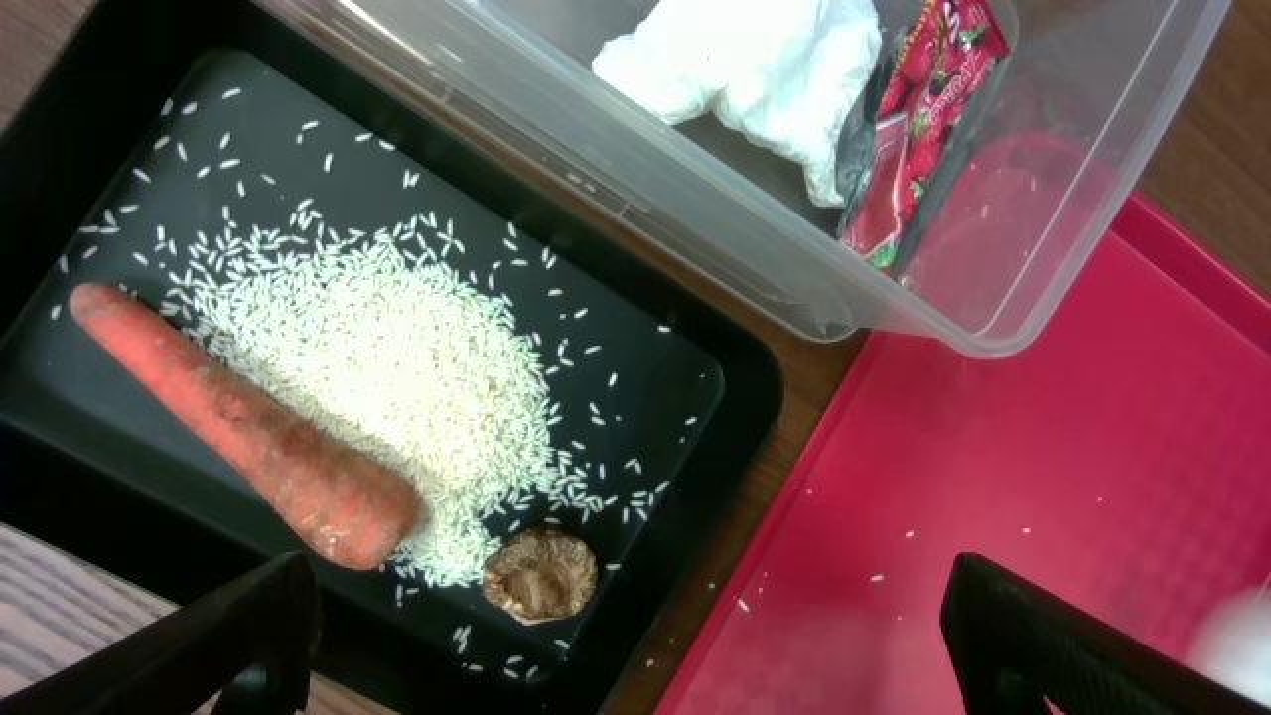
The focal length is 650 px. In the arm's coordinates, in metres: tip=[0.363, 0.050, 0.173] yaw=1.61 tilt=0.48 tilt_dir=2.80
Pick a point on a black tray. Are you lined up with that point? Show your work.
Black tray: at (116, 487)
Spot straight below the gripper: (555, 432)
Gap right in the picture ~ -0.165 m
Gap up in the picture ~ -0.019 m
Picture right, in the arm's axes = (cos(yaw), sin(yaw)) = (cos(1.61), sin(1.61)) = (-0.039, 0.999)
Picture up, in the arm's axes = (-sin(yaw), cos(yaw)) = (-0.999, -0.039)
Move = gap right * picture right + gap up * picture up = -0.165 * (-0.039, 0.999) + (-0.019) * (-0.999, -0.039) = (0.025, -0.164) m
New position = tip + move = (0.363, 0.050) + (0.025, -0.164) = (0.388, -0.114) m
Distance to move = sqrt(0.025**2 + (-0.164)**2) = 0.166 m
Lined up (within 0.02 m)? 0.166 >= 0.02, so no
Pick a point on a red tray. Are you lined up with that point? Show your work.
Red tray: at (1069, 459)
Spot straight below the gripper: (555, 432)
Gap right in the picture ~ 0.257 m
Gap up in the picture ~ -0.019 m
Picture right, in the arm's axes = (cos(yaw), sin(yaw)) = (cos(1.61), sin(1.61)) = (-0.039, 0.999)
Picture up, in the arm's axes = (-sin(yaw), cos(yaw)) = (-0.999, -0.039)
Move = gap right * picture right + gap up * picture up = 0.257 * (-0.039, 0.999) + (-0.019) * (-0.999, -0.039) = (0.009, 0.257) m
New position = tip + move = (0.363, 0.050) + (0.009, 0.257) = (0.372, 0.307) m
Distance to move = sqrt(0.009**2 + 0.257**2) = 0.257 m
Lined up (within 0.02 m)? 0.257 >= 0.02, so no
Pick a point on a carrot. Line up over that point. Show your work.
Carrot: at (346, 503)
Spot straight below the gripper: (555, 432)
Gap right in the picture ~ -0.075 m
Gap up in the picture ~ -0.020 m
Picture right, in the arm's axes = (cos(yaw), sin(yaw)) = (cos(1.61), sin(1.61)) = (-0.039, 0.999)
Picture up, in the arm's axes = (-sin(yaw), cos(yaw)) = (-0.999, -0.039)
Move = gap right * picture right + gap up * picture up = -0.075 * (-0.039, 0.999) + (-0.020) * (-0.999, -0.039) = (0.023, -0.074) m
New position = tip + move = (0.363, 0.050) + (0.023, -0.074) = (0.386, -0.024) m
Distance to move = sqrt(0.023**2 + (-0.074)**2) = 0.077 m
Lined up before moving (within 0.02 m)? 0.077 >= 0.02, so no
